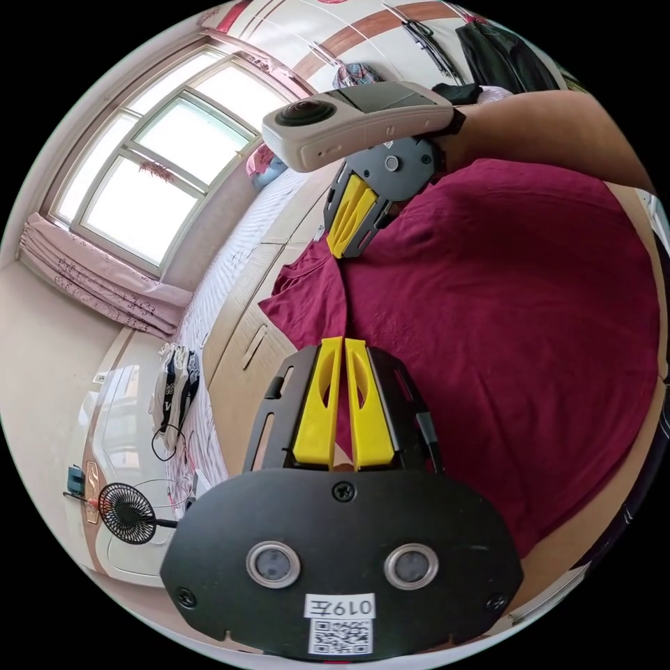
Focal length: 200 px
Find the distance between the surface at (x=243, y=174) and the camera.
The depth is 2.20 m.
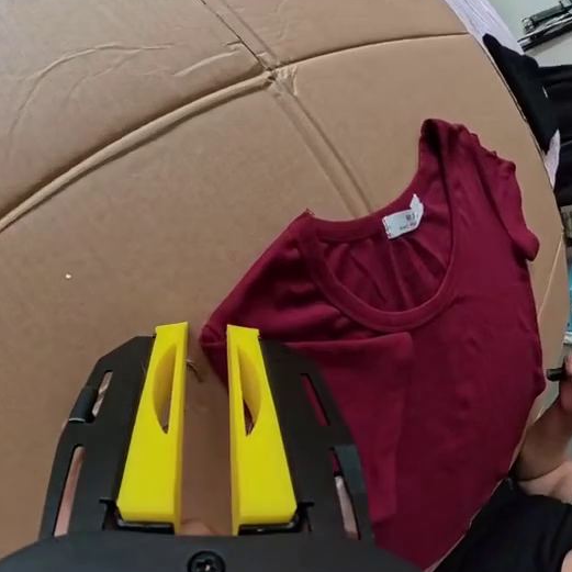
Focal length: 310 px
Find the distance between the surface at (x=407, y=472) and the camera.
The depth is 0.44 m.
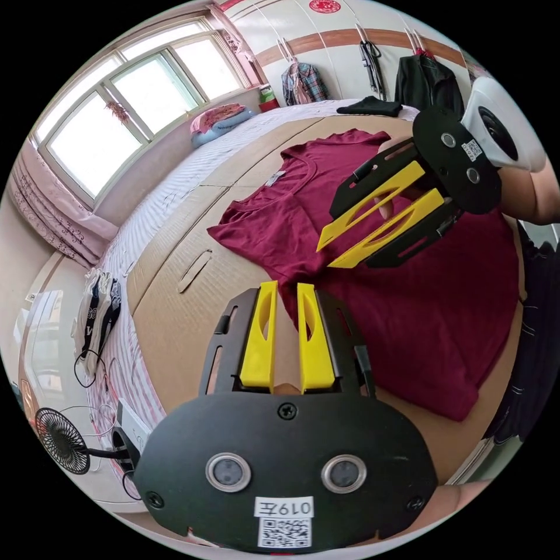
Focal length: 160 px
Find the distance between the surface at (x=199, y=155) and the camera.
The depth is 1.65 m.
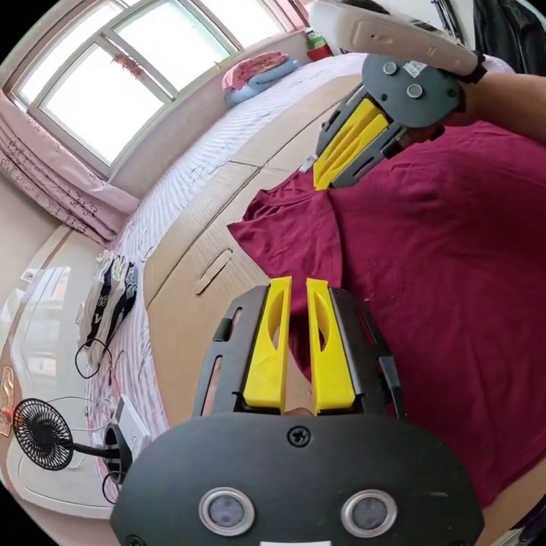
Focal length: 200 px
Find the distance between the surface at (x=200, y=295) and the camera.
The depth is 0.56 m.
